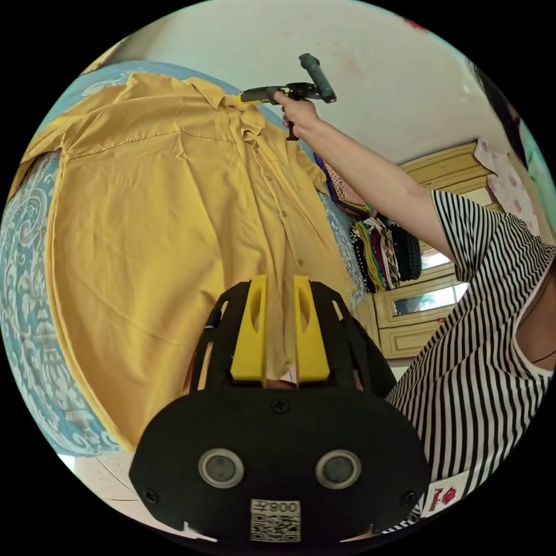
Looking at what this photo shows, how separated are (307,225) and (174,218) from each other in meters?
0.38

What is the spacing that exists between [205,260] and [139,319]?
0.12m

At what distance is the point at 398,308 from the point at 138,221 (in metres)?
2.07

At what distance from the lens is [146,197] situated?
0.17 meters

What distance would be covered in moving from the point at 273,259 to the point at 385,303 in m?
1.79

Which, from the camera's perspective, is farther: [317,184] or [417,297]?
[417,297]

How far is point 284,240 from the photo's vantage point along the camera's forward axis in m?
0.37

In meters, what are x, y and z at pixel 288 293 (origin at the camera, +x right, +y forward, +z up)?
(0.020, 0.342, -0.022)

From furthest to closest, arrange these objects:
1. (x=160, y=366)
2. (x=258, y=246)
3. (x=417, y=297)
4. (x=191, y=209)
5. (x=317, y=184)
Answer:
1. (x=417, y=297)
2. (x=317, y=184)
3. (x=258, y=246)
4. (x=191, y=209)
5. (x=160, y=366)

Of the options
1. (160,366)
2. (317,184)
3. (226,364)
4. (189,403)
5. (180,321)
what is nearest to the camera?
(189,403)

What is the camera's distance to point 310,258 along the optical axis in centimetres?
44.5

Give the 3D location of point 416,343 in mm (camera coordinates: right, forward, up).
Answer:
(1508, 1330, -663)

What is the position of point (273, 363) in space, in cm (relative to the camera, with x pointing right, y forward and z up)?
(-1.1, 27.0, -14.3)

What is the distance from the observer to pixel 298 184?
515mm

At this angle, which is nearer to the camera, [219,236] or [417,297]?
[219,236]

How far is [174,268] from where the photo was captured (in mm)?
191

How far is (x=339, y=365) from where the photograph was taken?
2.52 inches

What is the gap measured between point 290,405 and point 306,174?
72.1 cm

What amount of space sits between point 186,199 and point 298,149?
697 millimetres

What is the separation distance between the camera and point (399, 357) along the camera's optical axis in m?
1.45

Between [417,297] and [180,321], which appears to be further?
[417,297]

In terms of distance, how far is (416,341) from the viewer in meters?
1.33

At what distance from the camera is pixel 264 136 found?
0.44 meters
